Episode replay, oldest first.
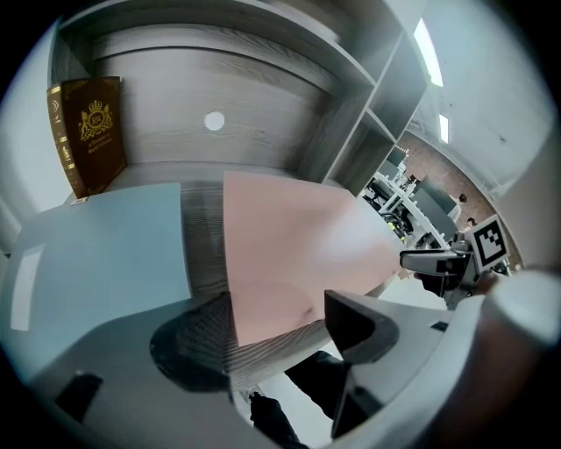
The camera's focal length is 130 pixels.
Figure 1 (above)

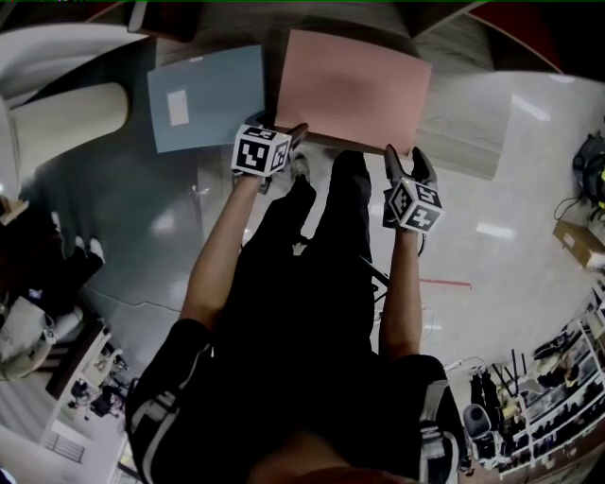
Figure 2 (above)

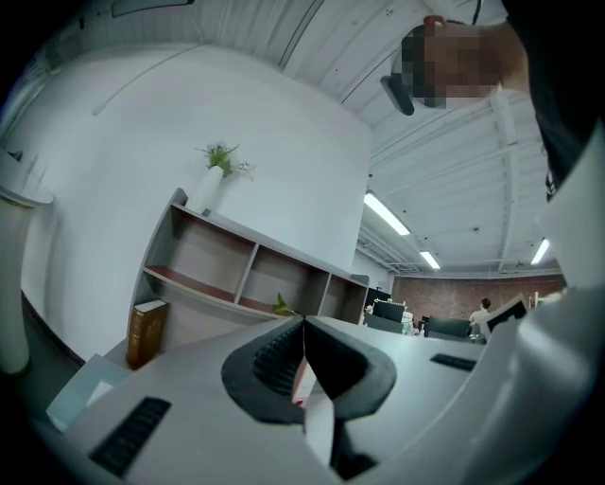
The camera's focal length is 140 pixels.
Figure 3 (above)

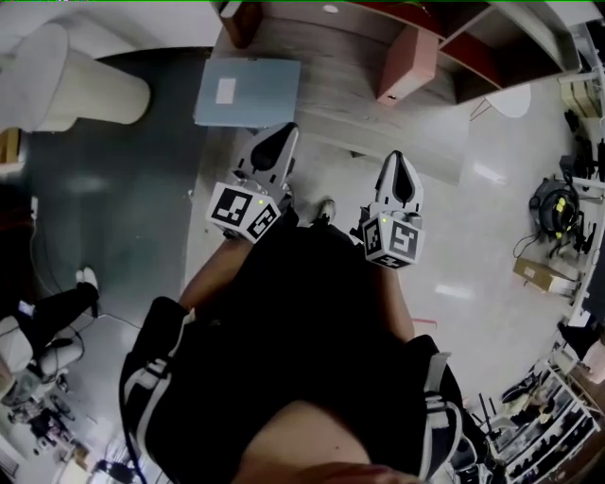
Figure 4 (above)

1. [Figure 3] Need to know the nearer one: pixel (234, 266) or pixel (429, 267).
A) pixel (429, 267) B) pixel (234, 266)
B)
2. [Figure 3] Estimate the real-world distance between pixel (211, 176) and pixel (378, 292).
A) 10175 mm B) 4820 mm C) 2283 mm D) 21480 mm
B)
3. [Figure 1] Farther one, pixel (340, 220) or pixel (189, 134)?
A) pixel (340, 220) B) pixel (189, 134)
B)
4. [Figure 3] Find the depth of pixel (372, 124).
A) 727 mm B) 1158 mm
B)
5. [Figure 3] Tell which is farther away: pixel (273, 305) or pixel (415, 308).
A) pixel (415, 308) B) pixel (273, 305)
A)
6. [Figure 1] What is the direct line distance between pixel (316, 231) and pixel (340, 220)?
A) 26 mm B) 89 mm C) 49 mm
C)
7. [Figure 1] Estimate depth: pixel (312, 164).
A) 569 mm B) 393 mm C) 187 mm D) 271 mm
B)
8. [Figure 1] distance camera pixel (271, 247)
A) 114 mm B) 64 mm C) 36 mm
A)
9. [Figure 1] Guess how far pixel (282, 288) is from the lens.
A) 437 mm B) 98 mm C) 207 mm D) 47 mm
B)
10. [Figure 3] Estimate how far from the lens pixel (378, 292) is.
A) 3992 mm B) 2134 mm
A)
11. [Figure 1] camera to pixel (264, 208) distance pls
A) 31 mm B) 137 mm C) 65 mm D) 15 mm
B)
